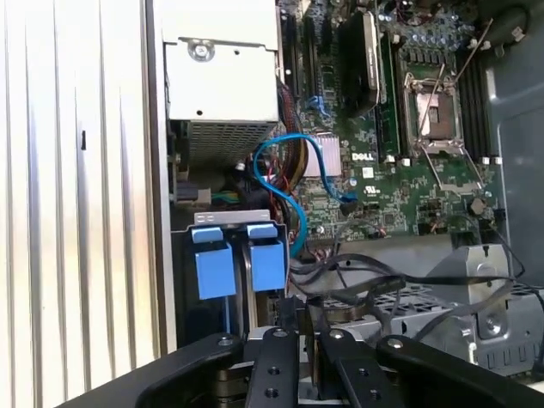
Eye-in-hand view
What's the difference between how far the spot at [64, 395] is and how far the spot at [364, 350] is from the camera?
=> 198 millimetres.
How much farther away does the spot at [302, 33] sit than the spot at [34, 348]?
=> 69 millimetres.
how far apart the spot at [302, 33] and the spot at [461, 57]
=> 212 millimetres.
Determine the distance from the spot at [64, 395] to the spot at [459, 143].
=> 492 millimetres.
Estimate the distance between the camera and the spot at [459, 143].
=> 409 millimetres.
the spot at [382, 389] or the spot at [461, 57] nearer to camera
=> The spot at [382, 389].
